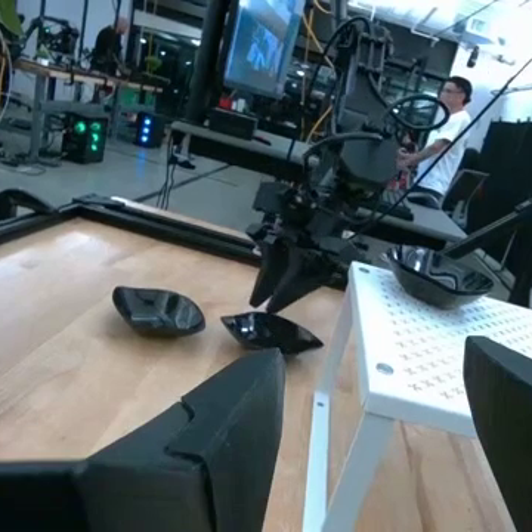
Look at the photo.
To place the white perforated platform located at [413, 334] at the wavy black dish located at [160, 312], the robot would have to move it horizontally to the left in the image.
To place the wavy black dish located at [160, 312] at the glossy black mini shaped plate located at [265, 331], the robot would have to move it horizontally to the right in the image.
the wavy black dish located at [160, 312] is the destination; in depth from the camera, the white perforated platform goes farther
